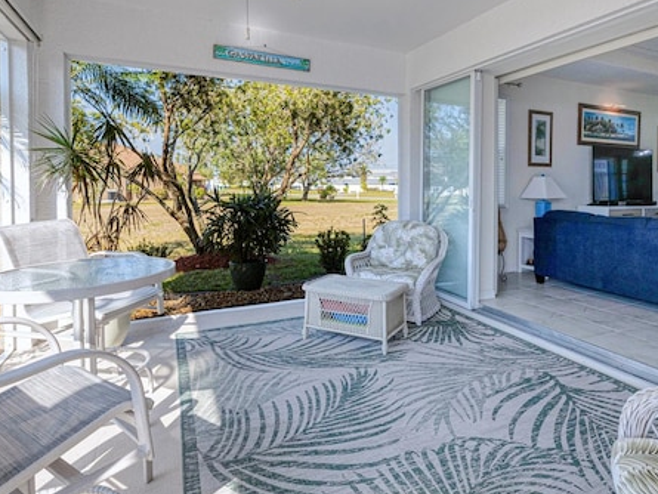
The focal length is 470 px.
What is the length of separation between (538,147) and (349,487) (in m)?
5.45

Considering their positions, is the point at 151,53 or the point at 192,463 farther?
the point at 151,53

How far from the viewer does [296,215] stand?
6.12 metres

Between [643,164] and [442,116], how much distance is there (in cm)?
378

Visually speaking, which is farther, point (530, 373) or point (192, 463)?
point (530, 373)

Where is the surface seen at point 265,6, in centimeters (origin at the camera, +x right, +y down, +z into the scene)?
(-51, -198, 403)

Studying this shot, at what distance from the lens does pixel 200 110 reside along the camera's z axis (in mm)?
5975

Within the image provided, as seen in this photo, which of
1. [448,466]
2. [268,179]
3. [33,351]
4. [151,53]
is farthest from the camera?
[268,179]

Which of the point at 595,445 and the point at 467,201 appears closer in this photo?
the point at 595,445

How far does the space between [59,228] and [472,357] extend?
2905 mm

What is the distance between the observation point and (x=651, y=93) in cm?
657

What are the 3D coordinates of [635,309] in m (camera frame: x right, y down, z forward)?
(2.87, 0.59, 4.13)

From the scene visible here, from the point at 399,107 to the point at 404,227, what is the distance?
1.51 metres

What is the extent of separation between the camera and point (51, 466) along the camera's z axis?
5.35ft

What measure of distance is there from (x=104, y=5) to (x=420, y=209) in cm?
345

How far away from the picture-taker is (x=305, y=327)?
12.6ft

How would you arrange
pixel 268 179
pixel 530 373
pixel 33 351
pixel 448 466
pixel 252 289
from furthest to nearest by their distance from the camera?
pixel 268 179, pixel 252 289, pixel 33 351, pixel 530 373, pixel 448 466

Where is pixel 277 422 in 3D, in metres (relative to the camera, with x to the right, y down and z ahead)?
(-0.26, 0.90, 2.47)

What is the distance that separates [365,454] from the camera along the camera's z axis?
2.11 metres

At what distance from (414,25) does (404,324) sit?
8.94 feet

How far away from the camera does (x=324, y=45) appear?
190 inches

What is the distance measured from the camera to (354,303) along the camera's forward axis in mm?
3602

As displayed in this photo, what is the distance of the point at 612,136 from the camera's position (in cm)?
649
